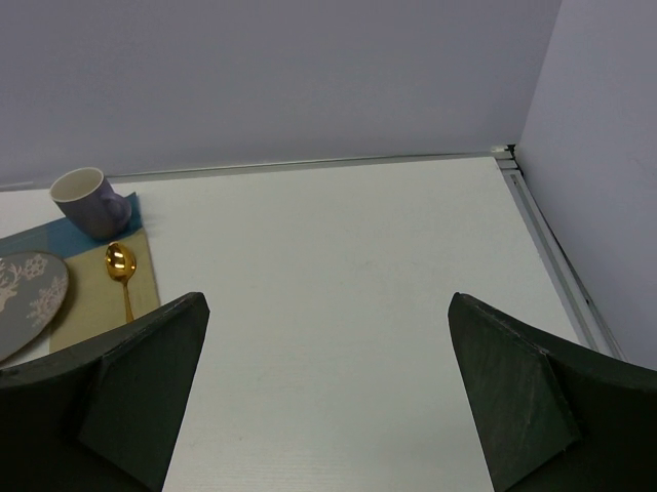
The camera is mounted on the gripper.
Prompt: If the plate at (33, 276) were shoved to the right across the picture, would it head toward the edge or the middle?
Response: The middle

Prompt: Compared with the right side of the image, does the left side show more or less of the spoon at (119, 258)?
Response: More

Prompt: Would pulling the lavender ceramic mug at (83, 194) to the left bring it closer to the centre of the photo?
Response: No

